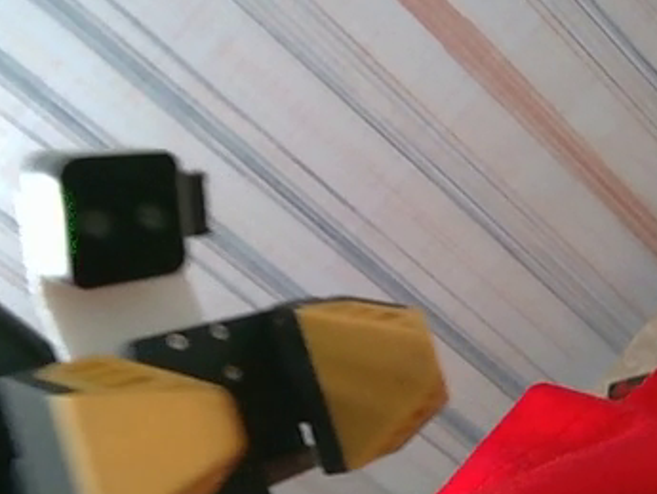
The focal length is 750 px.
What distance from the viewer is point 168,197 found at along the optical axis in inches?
10.13

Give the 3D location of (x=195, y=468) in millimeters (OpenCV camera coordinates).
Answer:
(-29, 49, 168)

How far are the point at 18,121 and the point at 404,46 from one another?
355 millimetres

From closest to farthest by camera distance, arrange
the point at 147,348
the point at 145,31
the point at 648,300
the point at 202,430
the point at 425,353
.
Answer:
the point at 202,430
the point at 425,353
the point at 147,348
the point at 145,31
the point at 648,300

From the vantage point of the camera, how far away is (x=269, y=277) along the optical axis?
757 mm

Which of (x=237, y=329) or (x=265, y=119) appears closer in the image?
(x=237, y=329)

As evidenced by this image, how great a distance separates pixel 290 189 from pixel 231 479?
51.9cm

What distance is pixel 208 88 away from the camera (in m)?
0.724

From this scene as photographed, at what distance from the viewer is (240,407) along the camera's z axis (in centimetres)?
25.6

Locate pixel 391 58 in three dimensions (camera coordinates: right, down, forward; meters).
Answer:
(0.062, -0.179, 0.733)

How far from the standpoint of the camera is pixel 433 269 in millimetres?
769

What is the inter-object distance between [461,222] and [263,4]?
278 mm

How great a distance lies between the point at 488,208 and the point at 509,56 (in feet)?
0.495

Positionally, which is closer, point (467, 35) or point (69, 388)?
point (69, 388)

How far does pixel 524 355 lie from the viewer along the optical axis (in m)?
0.791

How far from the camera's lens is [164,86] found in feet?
2.364

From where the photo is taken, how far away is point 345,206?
0.752 meters

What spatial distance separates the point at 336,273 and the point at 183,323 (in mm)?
505

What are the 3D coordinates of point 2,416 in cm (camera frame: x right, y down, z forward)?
(-11.7, 6.2, 28.4)

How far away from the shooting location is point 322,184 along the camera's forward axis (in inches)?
29.39

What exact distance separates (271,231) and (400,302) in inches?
5.87

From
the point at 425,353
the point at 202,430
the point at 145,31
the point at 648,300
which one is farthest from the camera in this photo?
the point at 648,300

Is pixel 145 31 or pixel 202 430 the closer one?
pixel 202 430
